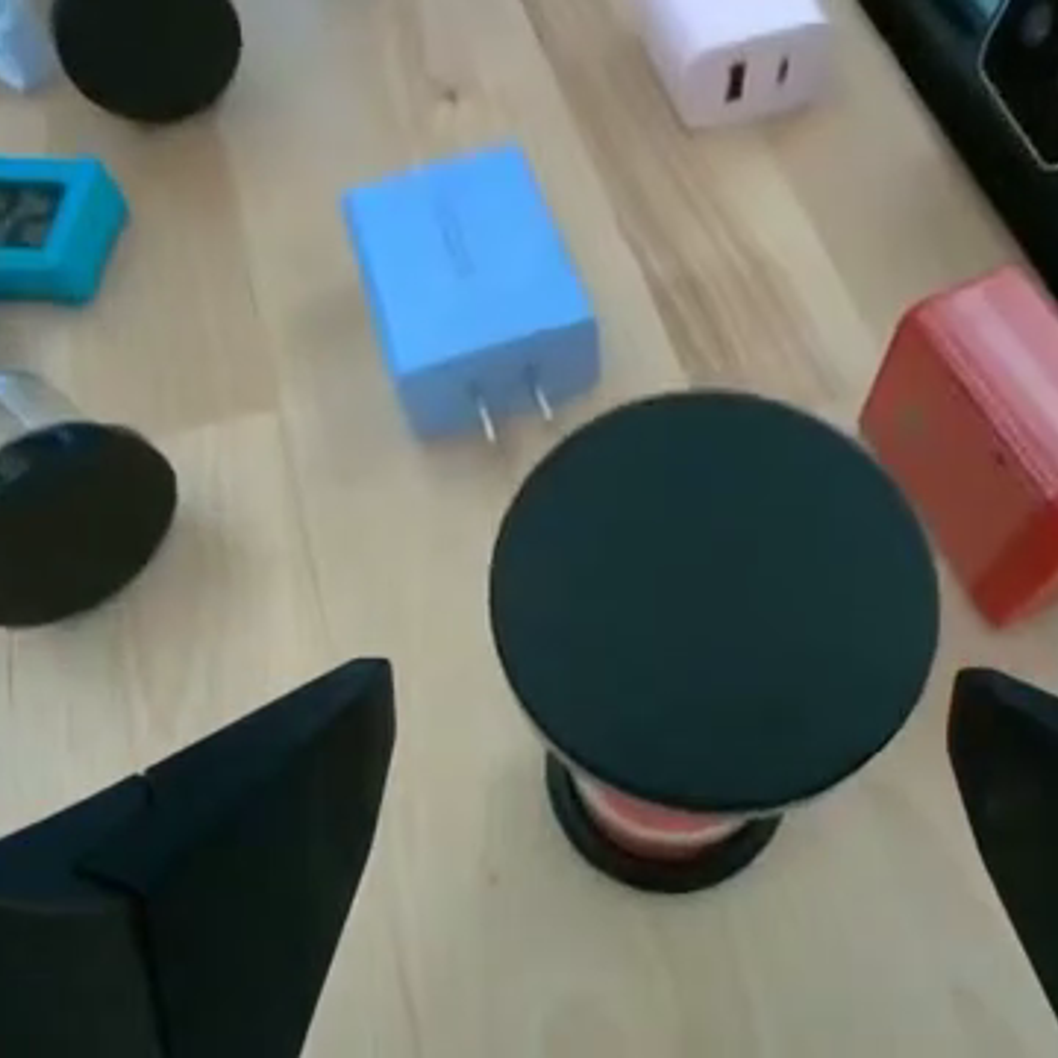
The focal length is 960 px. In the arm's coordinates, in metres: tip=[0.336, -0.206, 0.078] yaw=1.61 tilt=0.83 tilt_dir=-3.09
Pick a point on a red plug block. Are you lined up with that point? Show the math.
Red plug block: pixel (1044, 474)
Going straight down, the gripper lands at: (666, 705)
Gap right in the picture ≈ 0.069 m
Gap up in the picture ≈ 0.052 m
Picture right, in the arm's axes = (cos(yaw), sin(yaw)) = (cos(1.61), sin(1.61)) = (-0.039, 0.999)
Picture up, in the arm's axes = (-sin(yaw), cos(yaw)) = (-0.999, -0.039)
Move = gap right * picture right + gap up * picture up = 0.069 * (-0.039, 0.999) + 0.052 * (-0.999, -0.039) = (-0.055, 0.067) m
Goal = tip + move = (0.336, -0.206) + (-0.055, 0.067) = (0.281, -0.139) m
Length of the move = sqrt((-0.055)^2 + 0.067^2) = 0.087 m
Lined up (within 0.02 m)? 0.087 >= 0.02, so no
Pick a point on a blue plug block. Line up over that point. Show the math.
Blue plug block: pixel (483, 310)
Going straight down, the gripper lands at: (666, 705)
Gap right in the picture ≈ -0.032 m
Gap up in the picture ≈ 0.103 m
Picture right, in the arm's axes = (cos(yaw), sin(yaw)) = (cos(1.61), sin(1.61)) = (-0.039, 0.999)
Picture up, in the arm's axes = (-sin(yaw), cos(yaw)) = (-0.999, -0.039)
Move = gap right * picture right + gap up * picture up = -0.032 * (-0.039, 0.999) + 0.103 * (-0.999, -0.039) = (-0.102, -0.036) m
Goal = tip + move = (0.336, -0.206) + (-0.102, -0.036) = (0.234, -0.242) m
Length of the move = sqrt((-0.102)^2 + (-0.036)^2) = 0.108 m
Lined up to begin with (within 0.02 m)? 0.108 >= 0.02, so no
